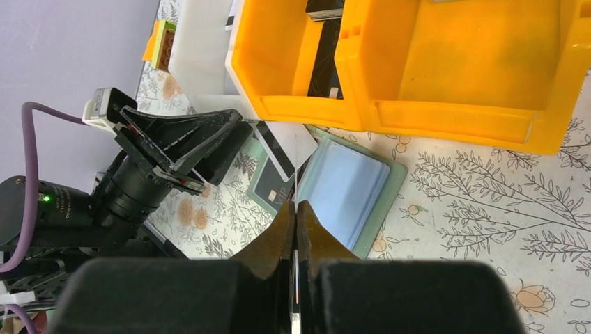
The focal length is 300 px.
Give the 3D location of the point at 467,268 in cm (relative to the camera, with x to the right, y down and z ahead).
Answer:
(1.9, 1.1, 3.3)

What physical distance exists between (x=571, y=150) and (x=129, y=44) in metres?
0.74

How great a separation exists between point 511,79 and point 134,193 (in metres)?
0.34

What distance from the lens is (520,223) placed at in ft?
0.64

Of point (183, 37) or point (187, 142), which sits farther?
point (183, 37)

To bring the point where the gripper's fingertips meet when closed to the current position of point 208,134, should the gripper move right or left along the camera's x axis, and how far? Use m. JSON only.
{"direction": "left", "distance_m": 0.089}

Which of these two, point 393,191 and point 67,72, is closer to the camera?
point 393,191

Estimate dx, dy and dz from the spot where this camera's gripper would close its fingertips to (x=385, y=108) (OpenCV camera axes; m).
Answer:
(0.061, -0.061, 0.061)

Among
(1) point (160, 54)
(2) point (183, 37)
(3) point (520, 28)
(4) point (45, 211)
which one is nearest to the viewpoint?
(3) point (520, 28)

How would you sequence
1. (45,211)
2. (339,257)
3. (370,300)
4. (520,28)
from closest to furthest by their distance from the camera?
(370,300), (339,257), (520,28), (45,211)

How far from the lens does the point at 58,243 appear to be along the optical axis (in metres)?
0.27

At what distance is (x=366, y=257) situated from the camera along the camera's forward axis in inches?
10.10

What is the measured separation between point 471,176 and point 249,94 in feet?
0.67

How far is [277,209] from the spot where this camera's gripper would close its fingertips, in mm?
169

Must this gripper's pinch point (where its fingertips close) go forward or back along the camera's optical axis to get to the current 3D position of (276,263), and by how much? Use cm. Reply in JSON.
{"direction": "back", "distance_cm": 7.5}

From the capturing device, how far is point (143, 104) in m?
0.56

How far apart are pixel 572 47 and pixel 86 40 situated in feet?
2.38

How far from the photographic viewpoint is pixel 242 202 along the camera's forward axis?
364 mm

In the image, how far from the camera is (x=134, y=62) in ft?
2.15

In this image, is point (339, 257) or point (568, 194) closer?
point (339, 257)

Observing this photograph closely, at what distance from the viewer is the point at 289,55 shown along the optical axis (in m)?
0.32

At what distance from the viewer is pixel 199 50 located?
0.37 metres

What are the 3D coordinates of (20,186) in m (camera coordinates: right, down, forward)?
(-0.228, 0.013, 0.245)

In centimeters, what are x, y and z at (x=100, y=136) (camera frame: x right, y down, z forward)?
(-43.3, -7.5, 65.2)

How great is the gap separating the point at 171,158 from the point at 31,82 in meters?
0.47

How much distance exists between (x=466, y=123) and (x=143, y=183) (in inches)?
11.36

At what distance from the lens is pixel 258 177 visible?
13.51 inches
